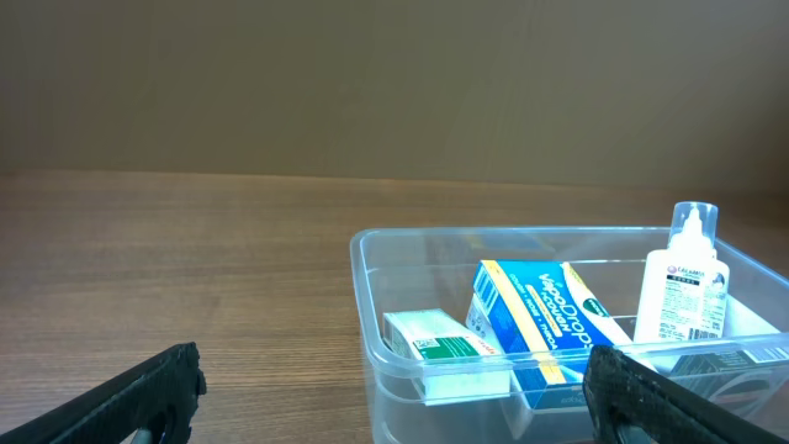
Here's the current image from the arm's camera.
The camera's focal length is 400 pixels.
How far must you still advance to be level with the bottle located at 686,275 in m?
0.188 m.
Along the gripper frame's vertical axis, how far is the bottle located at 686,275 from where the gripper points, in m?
Move the gripper 0.100 m down.
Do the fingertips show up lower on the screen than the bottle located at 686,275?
Yes.
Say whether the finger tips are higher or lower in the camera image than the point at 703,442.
In the camera image, the finger tips appear higher than the point at 703,442.
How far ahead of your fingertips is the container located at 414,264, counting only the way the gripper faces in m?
About 0.197 m.
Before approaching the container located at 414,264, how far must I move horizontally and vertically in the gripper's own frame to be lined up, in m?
Move 0.015 m right and 0.096 m down.
